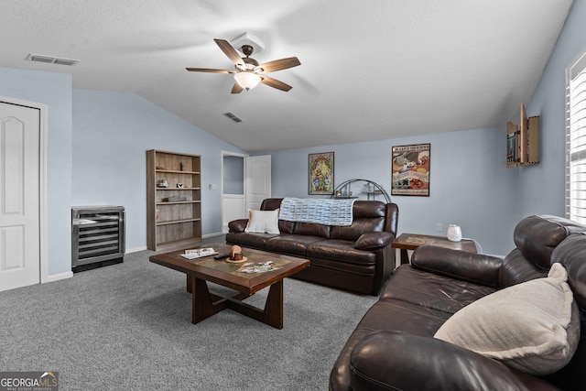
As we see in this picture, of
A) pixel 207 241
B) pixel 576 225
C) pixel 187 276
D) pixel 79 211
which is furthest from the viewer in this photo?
pixel 207 241

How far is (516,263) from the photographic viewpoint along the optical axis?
1619 millimetres

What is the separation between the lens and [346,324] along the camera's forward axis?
2.16 metres

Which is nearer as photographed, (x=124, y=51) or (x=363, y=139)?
(x=124, y=51)

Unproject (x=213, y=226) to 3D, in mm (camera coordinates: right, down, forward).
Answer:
(-1851, 728, 6125)

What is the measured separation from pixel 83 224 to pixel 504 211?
6191 mm

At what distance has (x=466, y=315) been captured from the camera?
0.91 m

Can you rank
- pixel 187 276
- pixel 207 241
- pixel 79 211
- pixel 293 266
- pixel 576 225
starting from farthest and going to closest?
pixel 207 241 → pixel 79 211 → pixel 187 276 → pixel 293 266 → pixel 576 225

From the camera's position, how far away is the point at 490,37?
247 cm

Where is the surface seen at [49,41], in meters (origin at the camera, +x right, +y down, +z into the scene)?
(-2.38, -1.50, 2.56)

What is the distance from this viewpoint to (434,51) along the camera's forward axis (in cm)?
274

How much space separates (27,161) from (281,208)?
3166mm

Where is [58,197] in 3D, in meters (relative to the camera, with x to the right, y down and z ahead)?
(-2.89, 0.02, 3.23)

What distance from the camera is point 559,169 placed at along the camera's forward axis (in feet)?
7.02

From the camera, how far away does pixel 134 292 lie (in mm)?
2793

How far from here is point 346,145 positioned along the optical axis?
5461 mm

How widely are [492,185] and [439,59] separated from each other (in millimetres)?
2412

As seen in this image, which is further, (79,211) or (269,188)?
(269,188)

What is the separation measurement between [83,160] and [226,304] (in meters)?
3.46

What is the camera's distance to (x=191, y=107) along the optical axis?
15.9 ft

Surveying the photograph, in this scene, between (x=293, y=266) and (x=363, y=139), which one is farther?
(x=363, y=139)

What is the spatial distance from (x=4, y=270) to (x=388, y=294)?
3989mm

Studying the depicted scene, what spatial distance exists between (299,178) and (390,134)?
222 cm
